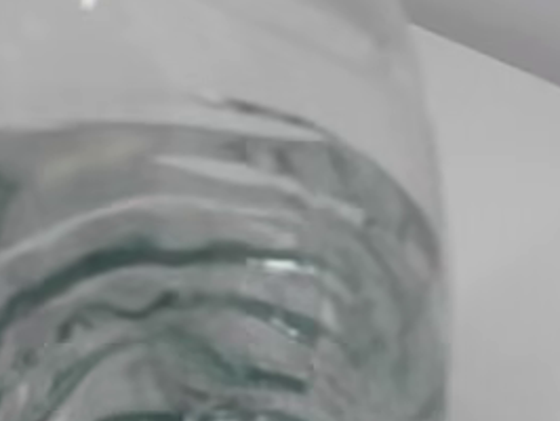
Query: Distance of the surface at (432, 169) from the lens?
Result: approximately 324 mm
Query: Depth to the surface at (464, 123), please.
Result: approximately 349 mm
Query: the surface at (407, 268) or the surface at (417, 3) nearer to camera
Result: the surface at (407, 268)
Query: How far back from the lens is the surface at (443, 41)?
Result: approximately 400 mm
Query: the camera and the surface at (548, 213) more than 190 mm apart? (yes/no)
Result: yes
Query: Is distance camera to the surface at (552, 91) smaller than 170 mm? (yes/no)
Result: no
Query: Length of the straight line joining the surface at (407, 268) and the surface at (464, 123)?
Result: approximately 82 mm
